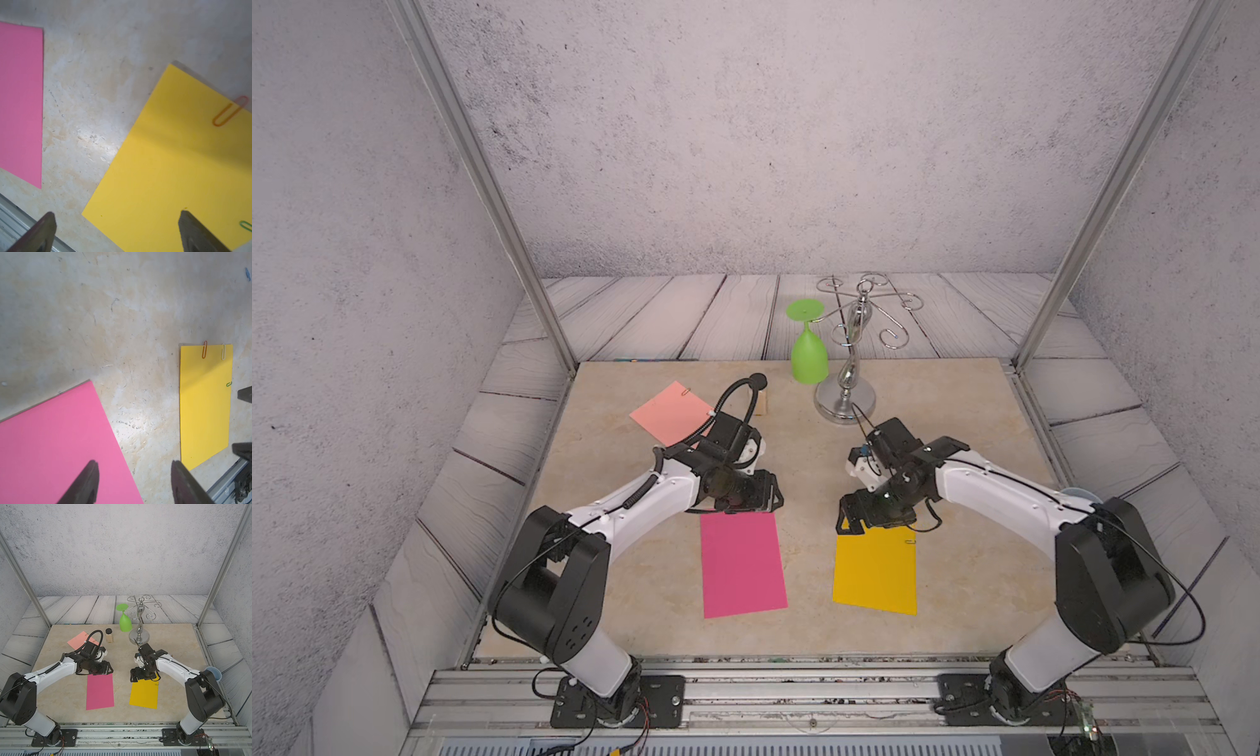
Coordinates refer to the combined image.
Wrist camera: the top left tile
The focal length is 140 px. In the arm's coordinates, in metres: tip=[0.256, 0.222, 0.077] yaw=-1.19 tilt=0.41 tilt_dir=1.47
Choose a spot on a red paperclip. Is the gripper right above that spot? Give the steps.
Red paperclip: at (229, 111)
Going straight down, the gripper lands at: (141, 167)
Error right in the image ≈ 0.069 m
Error up in the image ≈ 0.061 m
Image right, in the arm's axes = (cos(yaw), sin(yaw)) = (cos(-1.19), sin(-1.19)) = (0.372, -0.928)
Image up, in the arm's axes = (-sin(yaw), cos(yaw)) = (0.928, 0.372)
Move = error right × image right + error up × image up = 0.069 × (0.372, -0.928) + 0.061 × (0.928, 0.372) = (0.082, -0.041) m
Target = tip + move = (0.256, 0.222) + (0.082, -0.041) = (0.338, 0.181) m
Length of the move = √(0.082² + (-0.041)²) = 0.092 m
Lined up (within 0.02 m)? 0.092 ≥ 0.02, so no
